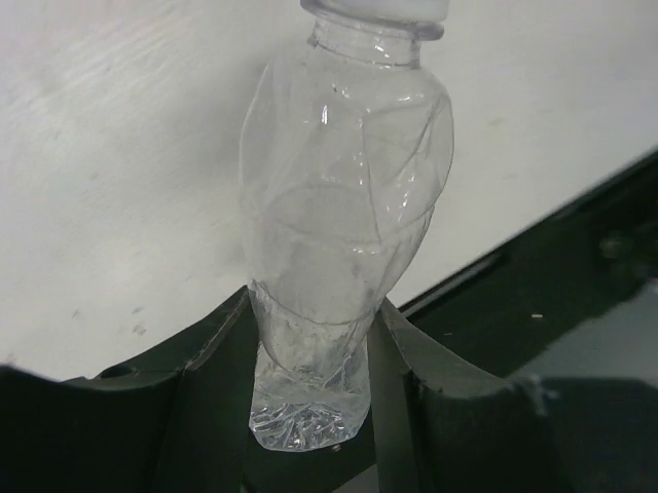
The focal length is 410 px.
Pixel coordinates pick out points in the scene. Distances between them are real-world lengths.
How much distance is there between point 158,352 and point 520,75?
344mm

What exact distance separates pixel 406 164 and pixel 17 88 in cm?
24.8

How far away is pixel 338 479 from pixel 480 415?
432 millimetres

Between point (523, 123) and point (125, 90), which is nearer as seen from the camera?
point (125, 90)

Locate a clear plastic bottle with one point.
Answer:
[344, 205]

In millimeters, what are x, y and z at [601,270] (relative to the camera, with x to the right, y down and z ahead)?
(290, 21, 421)

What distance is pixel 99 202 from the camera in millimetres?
259

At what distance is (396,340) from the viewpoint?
96 millimetres

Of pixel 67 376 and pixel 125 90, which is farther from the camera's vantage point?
pixel 67 376

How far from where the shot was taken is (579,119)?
1.161 ft

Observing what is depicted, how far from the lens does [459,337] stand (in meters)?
0.398

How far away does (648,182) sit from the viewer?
0.397 m

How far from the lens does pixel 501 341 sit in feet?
1.374

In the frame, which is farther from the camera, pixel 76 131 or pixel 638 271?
pixel 638 271

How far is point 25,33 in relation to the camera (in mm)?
218

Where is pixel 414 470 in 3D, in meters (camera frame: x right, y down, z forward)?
(0.015, 0.038, 0.070)

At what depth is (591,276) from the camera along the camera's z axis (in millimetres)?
422

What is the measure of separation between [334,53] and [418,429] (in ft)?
0.857
